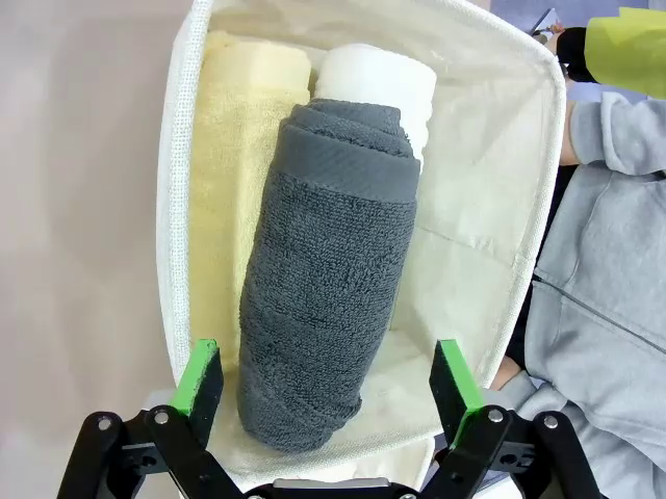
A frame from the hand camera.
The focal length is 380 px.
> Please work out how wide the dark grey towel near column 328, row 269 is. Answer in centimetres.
7
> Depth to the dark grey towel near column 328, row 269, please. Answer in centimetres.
17
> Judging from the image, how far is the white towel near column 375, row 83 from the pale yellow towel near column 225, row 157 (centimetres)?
10
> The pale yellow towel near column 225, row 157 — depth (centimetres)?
19
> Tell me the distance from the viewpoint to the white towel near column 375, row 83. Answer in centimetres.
21
